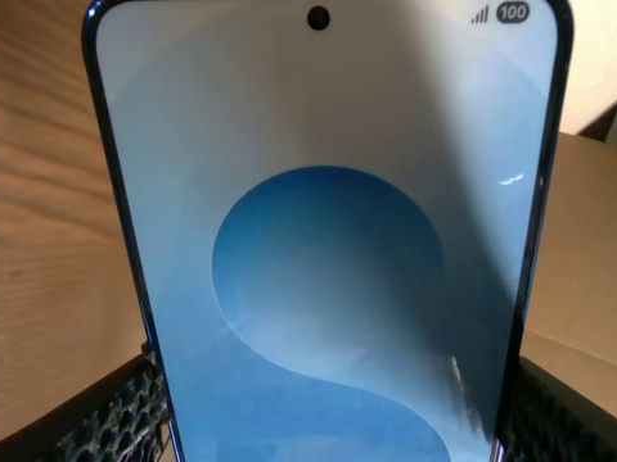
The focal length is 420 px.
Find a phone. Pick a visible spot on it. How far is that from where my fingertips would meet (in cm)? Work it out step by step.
Where the fingertips would meet: at (332, 378), depth ≈ 9.5 cm
Phone: at (328, 128), depth ≈ 7.2 cm
Ahead = object depth − fingertip depth = 7.2 − 9.5 = -2.3 cm
Right of the fingertips ≈ 0.0 cm
Down from the fingertips ≈ -5.1 cm
Total distance = √(ahead² + right² + down²) = √((-2.3)² + 0.0² + (-5.1)²) = 5.6 cm
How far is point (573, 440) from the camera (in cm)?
6.6
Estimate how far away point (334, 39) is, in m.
0.067
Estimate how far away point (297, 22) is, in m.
0.066
